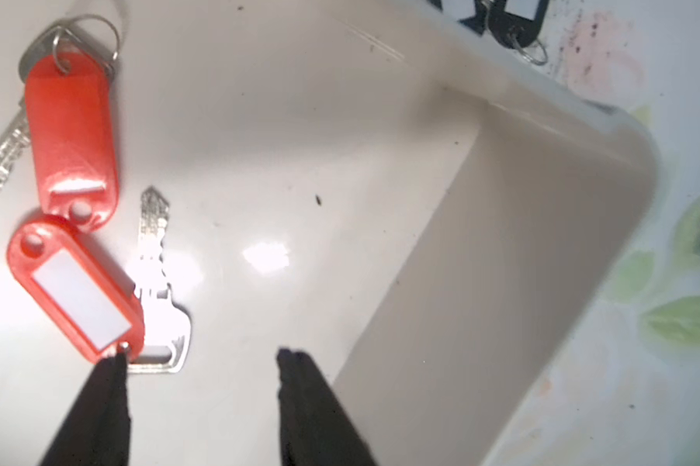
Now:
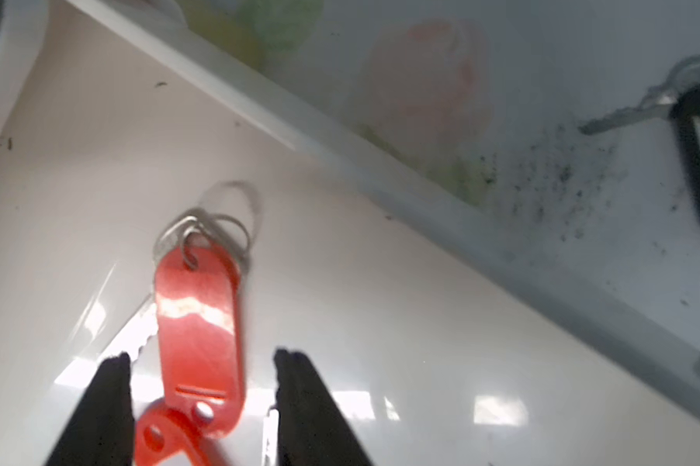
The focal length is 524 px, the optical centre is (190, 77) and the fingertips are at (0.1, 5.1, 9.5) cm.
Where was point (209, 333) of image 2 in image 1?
[84, 133]
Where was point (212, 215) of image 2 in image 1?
[80, 21]
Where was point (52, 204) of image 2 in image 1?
out of view
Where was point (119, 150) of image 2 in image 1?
out of view
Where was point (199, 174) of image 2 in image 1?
out of view
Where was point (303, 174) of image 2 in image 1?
out of view
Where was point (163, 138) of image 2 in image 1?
out of view
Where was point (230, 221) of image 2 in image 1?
[100, 22]
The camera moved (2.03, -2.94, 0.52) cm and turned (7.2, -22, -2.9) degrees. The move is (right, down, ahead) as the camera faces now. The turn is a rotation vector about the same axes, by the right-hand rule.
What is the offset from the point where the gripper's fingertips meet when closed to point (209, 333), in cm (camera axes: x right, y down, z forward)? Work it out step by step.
Match in image 1: (84, 133)
Lens distortion: small, but non-square pixels can throw off triangulation
Depth ≈ 13.6 cm
Right of the camera ≈ 0.5 cm
Down from the camera ≈ 6.2 cm
Offset = (right, down, depth) - fingertips = (0.5, 6.2, 13.6) - (0.1, 5.1, 9.5) = (0.4, 1.1, 4.1) cm
Between the fingers? no
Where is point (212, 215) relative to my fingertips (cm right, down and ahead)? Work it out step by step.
Match in image 1: (80, 21)
Lens distortion: small, but non-square pixels can throw off triangulation
Depth ≈ 14.0 cm
Right of the camera ≈ 0.6 cm
Down from the camera ≈ 3.4 cm
Offset = (right, down, depth) - fingertips = (0.6, 3.4, 14.0) - (0.1, 5.1, 9.5) = (0.5, -1.7, 4.5) cm
Between the fingers? no
